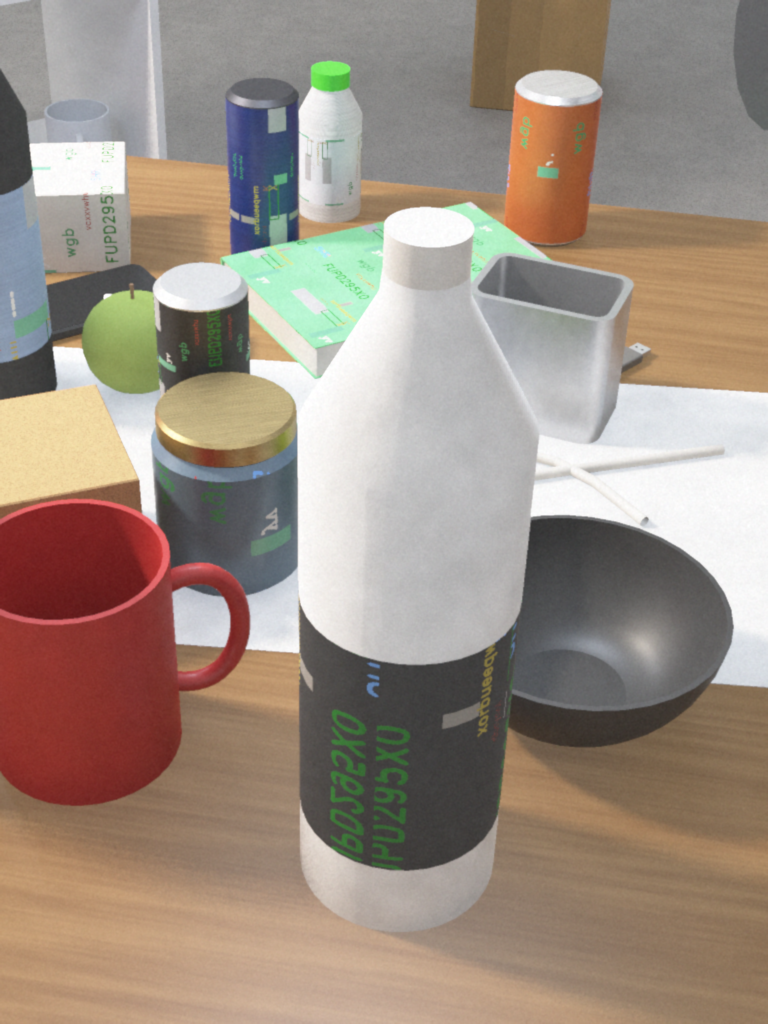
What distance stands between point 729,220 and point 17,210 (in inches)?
24.08

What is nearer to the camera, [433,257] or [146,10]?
[433,257]

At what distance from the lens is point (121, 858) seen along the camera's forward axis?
2.222 ft

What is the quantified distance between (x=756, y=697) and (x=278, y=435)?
0.28m

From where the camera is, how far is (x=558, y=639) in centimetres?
79.8

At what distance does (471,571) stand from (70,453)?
320mm

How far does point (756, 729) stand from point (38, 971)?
366mm

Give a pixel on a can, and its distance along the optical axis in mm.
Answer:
(262, 163), 1086 mm

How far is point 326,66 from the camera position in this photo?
3.827 feet

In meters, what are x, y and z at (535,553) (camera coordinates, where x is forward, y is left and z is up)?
(0.801, -0.081, -0.022)

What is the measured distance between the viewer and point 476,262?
1.11m

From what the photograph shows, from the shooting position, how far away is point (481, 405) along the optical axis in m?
0.51

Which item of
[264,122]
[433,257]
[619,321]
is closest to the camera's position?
[433,257]

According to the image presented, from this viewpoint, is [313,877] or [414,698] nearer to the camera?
[414,698]

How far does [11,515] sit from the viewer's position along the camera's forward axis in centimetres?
69.7

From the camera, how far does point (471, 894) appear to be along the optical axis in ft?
2.15

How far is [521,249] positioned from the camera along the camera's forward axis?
1128 millimetres

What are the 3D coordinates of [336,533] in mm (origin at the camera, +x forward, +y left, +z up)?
(535, 17, -8)
